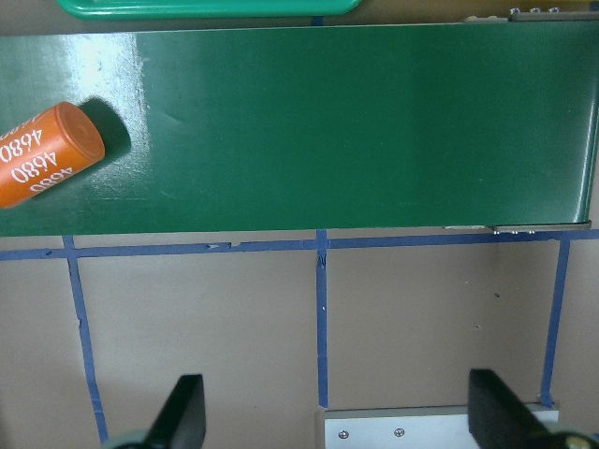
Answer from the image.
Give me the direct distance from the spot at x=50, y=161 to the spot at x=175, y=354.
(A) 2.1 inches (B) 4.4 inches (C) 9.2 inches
(C) 9.2 inches
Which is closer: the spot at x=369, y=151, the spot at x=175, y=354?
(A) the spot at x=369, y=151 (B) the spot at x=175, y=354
(A) the spot at x=369, y=151
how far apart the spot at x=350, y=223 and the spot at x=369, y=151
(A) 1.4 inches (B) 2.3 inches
(B) 2.3 inches
